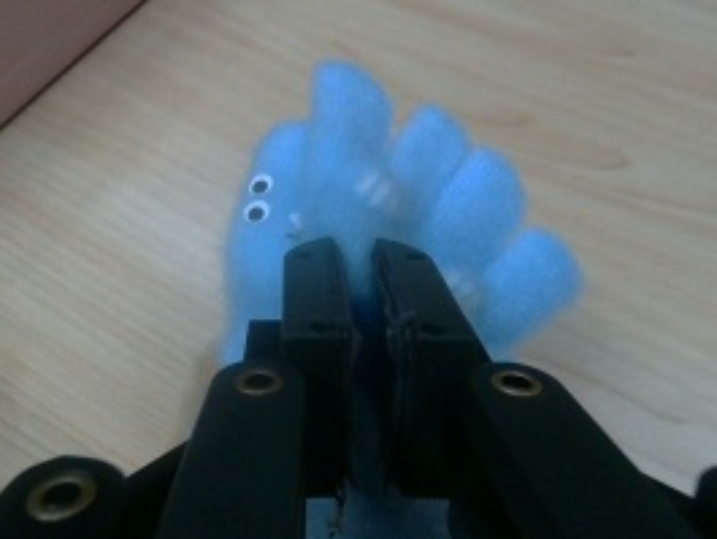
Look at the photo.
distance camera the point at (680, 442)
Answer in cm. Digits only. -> 19.5
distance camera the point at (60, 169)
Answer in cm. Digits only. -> 24.1
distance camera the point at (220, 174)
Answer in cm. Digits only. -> 24.2
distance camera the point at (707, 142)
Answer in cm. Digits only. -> 25.6
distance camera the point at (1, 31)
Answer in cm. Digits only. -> 22.4
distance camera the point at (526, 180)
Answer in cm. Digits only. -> 24.5
